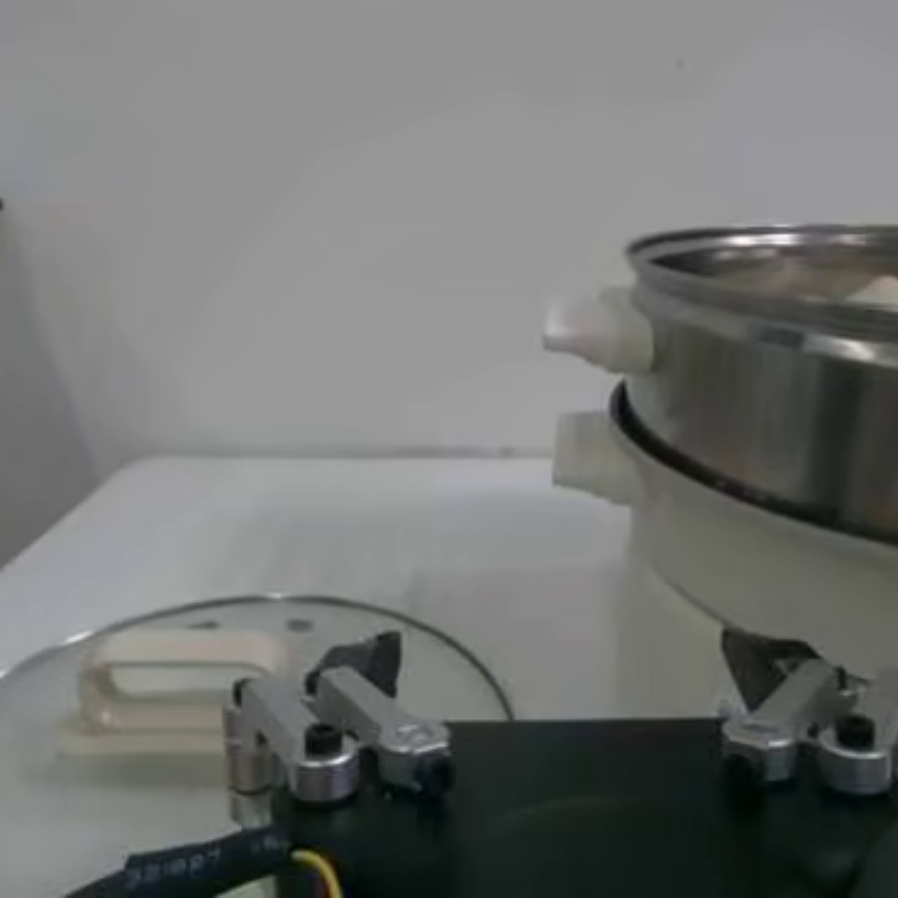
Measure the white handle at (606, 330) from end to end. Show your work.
Real span ≈ 4.3 cm
Edges: (545, 330), (650, 330)
Span in pixels = 650 - 545 = 105 px
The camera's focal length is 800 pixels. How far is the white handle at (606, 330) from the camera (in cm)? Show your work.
Distance = focal length × real span / span in pixels = 800 × 4.3 / 105 = 32.8 cm
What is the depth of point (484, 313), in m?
0.69
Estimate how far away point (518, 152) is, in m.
0.64
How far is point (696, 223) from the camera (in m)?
0.66
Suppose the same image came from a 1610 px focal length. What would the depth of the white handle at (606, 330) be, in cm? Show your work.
Distance = focal length × real span / span in pixels = 1610 × 4.3 / 105 = 65.9 cm
